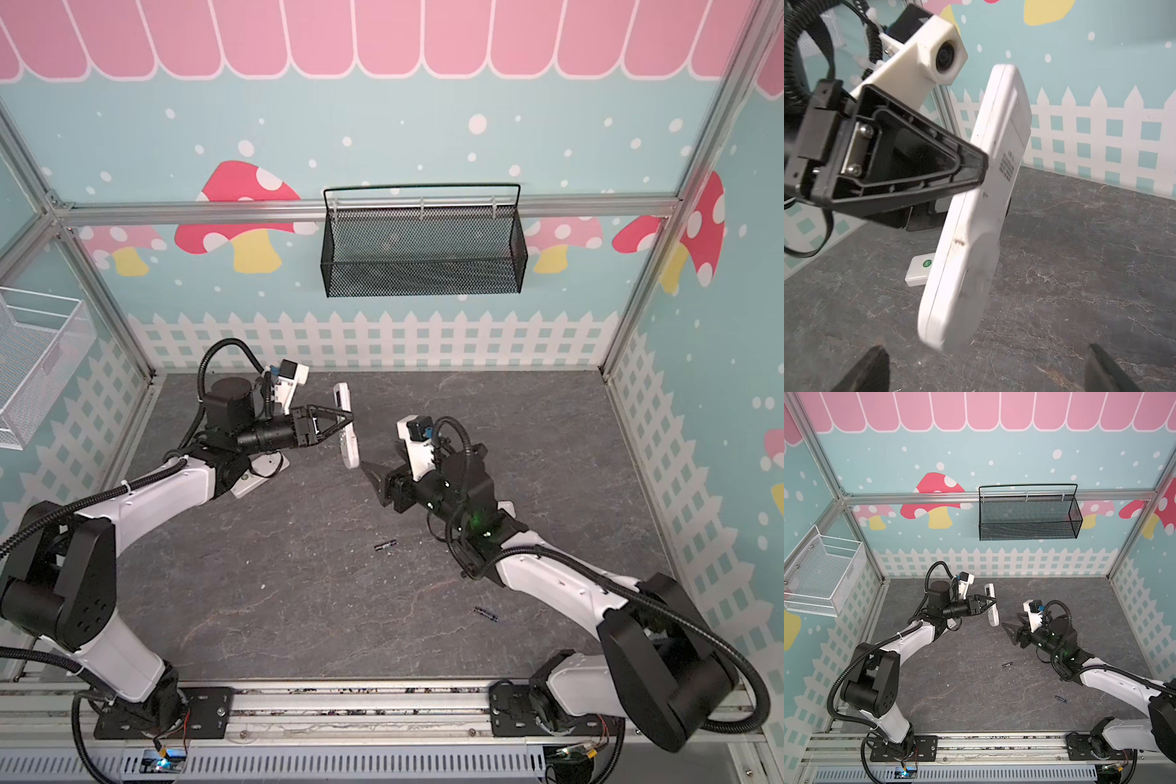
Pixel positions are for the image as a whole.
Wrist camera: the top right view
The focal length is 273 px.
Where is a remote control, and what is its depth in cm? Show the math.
Pixel: (974, 212)
Endpoints: (934, 349), (1023, 82)
Span in the image = √((1023 - 934)² + (349 - 82)²) = 281 px
Actual span ≈ 14.1 cm
Depth = focal length × actual span / span in the image = 273 × 14.1 / 281 = 13.7 cm
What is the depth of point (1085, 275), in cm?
37.8
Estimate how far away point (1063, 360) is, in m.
0.302
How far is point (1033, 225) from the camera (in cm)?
48.3
